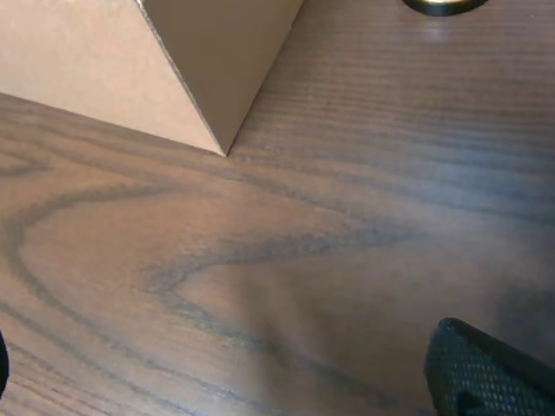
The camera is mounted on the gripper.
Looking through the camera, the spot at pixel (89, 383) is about 0.185 m away.
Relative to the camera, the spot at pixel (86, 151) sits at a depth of 0.237 m.
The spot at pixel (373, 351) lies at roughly 0.174 m from the camera.
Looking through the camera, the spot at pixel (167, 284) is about 0.198 m away.
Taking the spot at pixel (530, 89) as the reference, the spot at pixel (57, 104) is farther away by 0.042 m.
